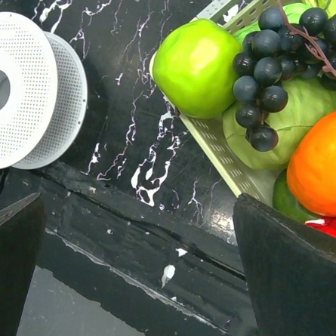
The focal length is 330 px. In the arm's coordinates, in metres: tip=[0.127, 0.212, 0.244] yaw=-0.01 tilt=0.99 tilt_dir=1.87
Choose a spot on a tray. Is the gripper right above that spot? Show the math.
Tray: pixel (218, 158)
Spot straight below the gripper: (224, 184)
Error right in the image ≈ 0.007 m
Error up in the image ≈ 0.026 m
Image right, in the arm's axes = (cos(yaw), sin(yaw)) = (cos(-0.01), sin(-0.01)) = (1.000, -0.010)
Image up, in the arm's axes = (-sin(yaw), cos(yaw)) = (0.010, 1.000)
Move = error right · image right + error up · image up = 0.007 · (1.000, -0.010) + 0.026 · (0.010, 1.000) = (0.007, 0.026) m
New position = tip + move = (0.127, 0.212) + (0.007, 0.026) = (0.134, 0.238) m
Length of the move = √(0.007² + 0.026²) = 0.027 m
Lined up (within 0.02 m)? 0.027 ≥ 0.02, so no
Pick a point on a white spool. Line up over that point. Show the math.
White spool: pixel (36, 67)
Spot straight below the gripper: (224, 184)
Error right in the image ≈ -0.204 m
Error up in the image ≈ 0.138 m
Image right, in the arm's axes = (cos(yaw), sin(yaw)) = (cos(-0.01), sin(-0.01)) = (1.000, -0.010)
Image up, in the arm's axes = (-sin(yaw), cos(yaw)) = (0.010, 1.000)
Move = error right · image right + error up · image up = -0.204 · (1.000, -0.010) + 0.138 · (0.010, 1.000) = (-0.203, 0.140) m
New position = tip + move = (0.127, 0.212) + (-0.203, 0.140) = (-0.076, 0.352) m
Length of the move = √((-0.203)² + 0.140²) = 0.247 m
Lined up before moving (within 0.02 m)? 0.247 ≥ 0.02, so no
